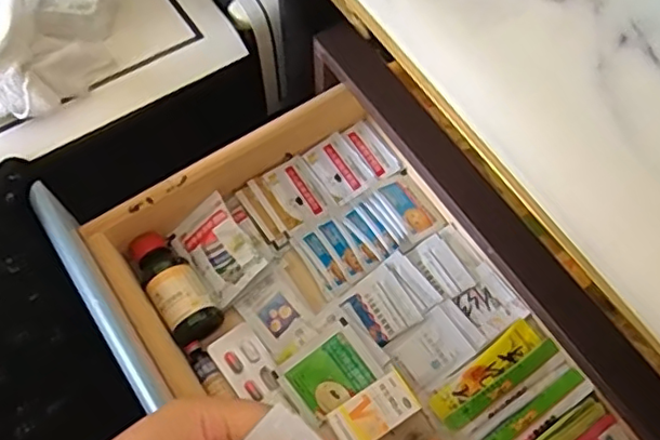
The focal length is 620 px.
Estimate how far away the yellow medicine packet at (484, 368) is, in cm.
50.9
